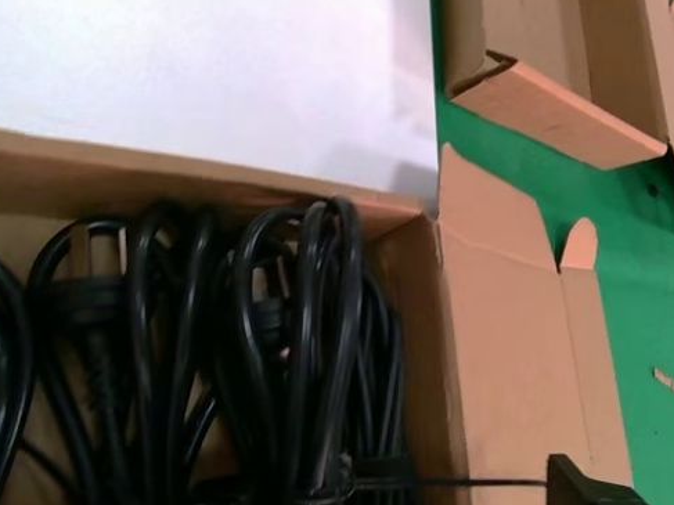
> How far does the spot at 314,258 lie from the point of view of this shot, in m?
0.174m
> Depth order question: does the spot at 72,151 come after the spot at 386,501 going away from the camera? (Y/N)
N
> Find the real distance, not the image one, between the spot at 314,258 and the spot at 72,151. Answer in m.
0.075m
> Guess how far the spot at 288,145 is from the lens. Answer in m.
0.259m
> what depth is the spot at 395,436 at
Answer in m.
0.210m
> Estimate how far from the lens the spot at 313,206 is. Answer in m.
0.185m
